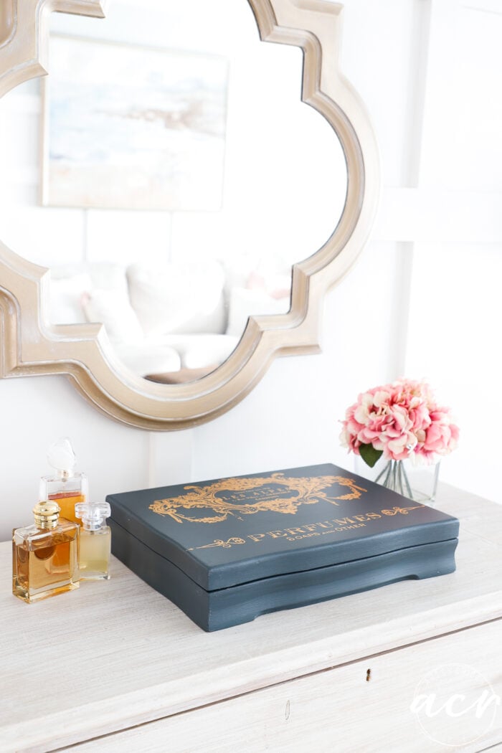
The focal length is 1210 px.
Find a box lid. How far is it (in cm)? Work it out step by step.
Pixel: (275, 524)
Edges: (118, 524), (455, 518)
Size in the image = sqrt((455 - 118)^2 + (524 - 518)^2) = 337 px
Physical size ≈ 38.1 cm
Distance = focal length * physical size / size in the image = 1210 * 38.1 / 337 = 136.8 cm
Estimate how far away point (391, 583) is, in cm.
137.2
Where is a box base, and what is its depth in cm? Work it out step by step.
Pixel: (277, 586)
Edges: (115, 556), (452, 571)
Size in the image = sqrt((452 - 115)^2 + (571 - 556)^2) = 337 px
Physical size ≈ 36.6 cm
Distance = focal length * physical size / size in the image = 1210 * 36.6 / 337 = 131.4 cm
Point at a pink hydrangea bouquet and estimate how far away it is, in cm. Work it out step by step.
Pixel: (399, 424)
Edges: (341, 422), (457, 427)
Size in the image = sqrt((457 - 341)^2 + (427 - 422)^2) = 116 px
Physical size ≈ 14.5 cm
Distance = focal length * physical size / size in the image = 1210 * 14.5 / 116 = 151.2 cm
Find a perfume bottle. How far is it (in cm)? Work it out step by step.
Pixel: (45, 555)
Edges: (35, 601), (56, 502)
Size in the image = sqrt((56 - 35)^2 + (601 - 502)^2) = 101 px
Physical size ≈ 10.9 cm
Distance = focal length * physical size / size in the image = 1210 * 10.9 / 101 = 130.6 cm
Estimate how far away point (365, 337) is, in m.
1.749
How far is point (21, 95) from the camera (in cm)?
139.1
